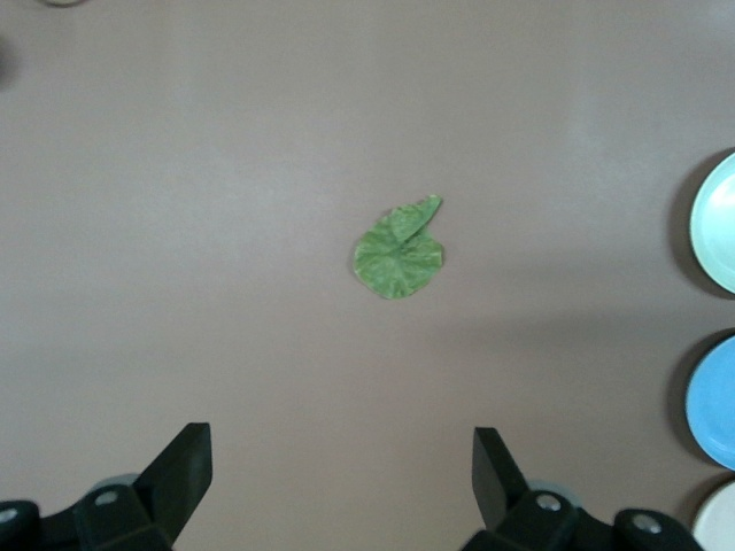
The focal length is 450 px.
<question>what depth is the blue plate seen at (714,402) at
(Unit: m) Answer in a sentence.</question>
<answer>I'd estimate 0.568 m.</answer>
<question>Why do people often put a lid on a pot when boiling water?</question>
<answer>A lid keeps the heat in, so the water boils sooner.</answer>
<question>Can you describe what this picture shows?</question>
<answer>A green leaf-shaped piece lies on a plain greyish-beige surface, with two black gripper fingers at the bottom and parts of round pale green, blue and white objects along the right edge.</answer>
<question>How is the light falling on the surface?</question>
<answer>The light is soft and fairly even, with faint shiny patches on the surface and dark shadows to the left of the round objects.</answer>
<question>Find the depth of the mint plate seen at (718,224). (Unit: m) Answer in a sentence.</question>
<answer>Its depth is about 0.561 m.</answer>
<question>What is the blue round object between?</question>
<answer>It is between the pale green round object and the white one, along the right edge.</answer>
